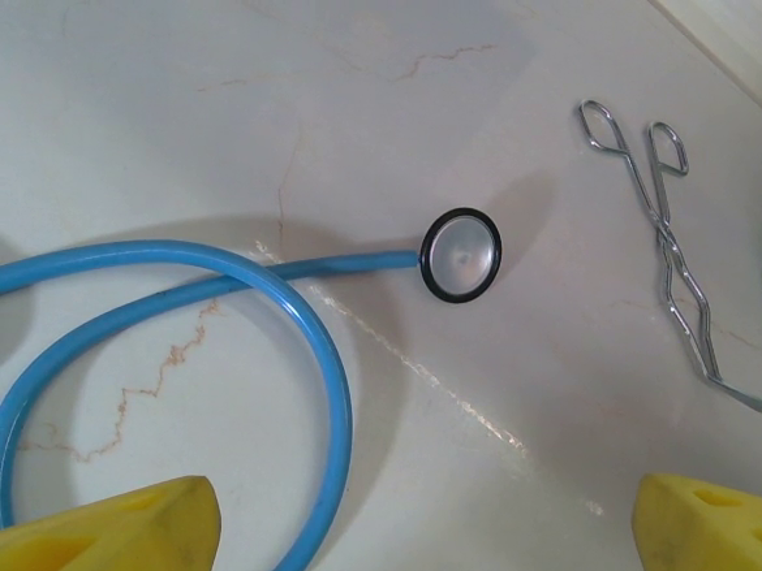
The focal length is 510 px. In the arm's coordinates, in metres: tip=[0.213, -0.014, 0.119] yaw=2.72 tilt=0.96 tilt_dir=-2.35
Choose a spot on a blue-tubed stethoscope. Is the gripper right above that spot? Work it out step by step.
Blue-tubed stethoscope: pixel (463, 255)
Where the gripper would land: (293, 521)
Error right in the image ≈ 0.066 m
Error up in the image ≈ 0.117 m
Image right, in the arm's axes = (cos(yaw), sin(yaw)) = (cos(2.72), sin(2.72)) = (-0.912, 0.409)
Image up, in the arm's axes = (-sin(yaw), cos(yaw)) = (-0.409, -0.912)
Move = error right * image right + error up * image up = 0.066 * (-0.912, 0.409) + 0.117 * (-0.409, -0.912) = (-0.108, -0.080) m
Goal = tip + move = (0.213, -0.014) + (-0.108, -0.080) = (0.105, -0.094) m
Length of the move = sqrt((-0.108)^2 + (-0.080)^2) = 0.134 m
Lined up (within 0.02 m)? 0.134 >= 0.02, so no
